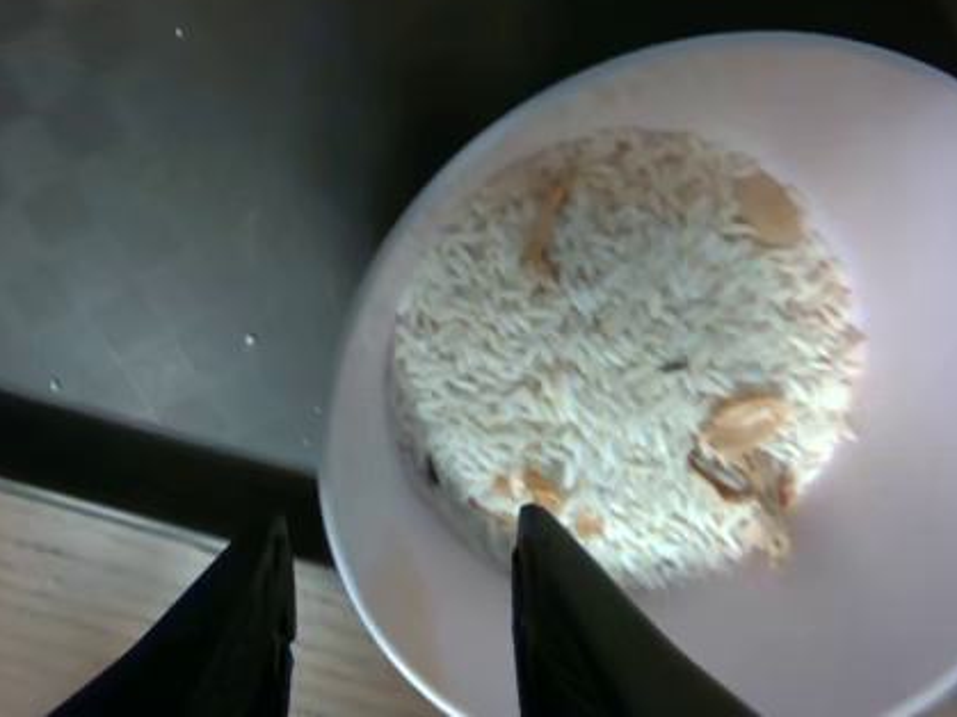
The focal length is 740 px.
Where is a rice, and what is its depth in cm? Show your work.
Pixel: (569, 359)
Edges: (476, 543), (769, 181)
Size in pixels = √((769 − 476)² + (543 − 181)²) = 466 px
True size ≈ 9.0 cm
Depth = focal length × true size / size in pixels = 740 × 9.0 / 466 = 14.3 cm
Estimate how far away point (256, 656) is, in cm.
8.6
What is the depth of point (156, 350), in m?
0.151
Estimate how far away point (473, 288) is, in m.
0.141
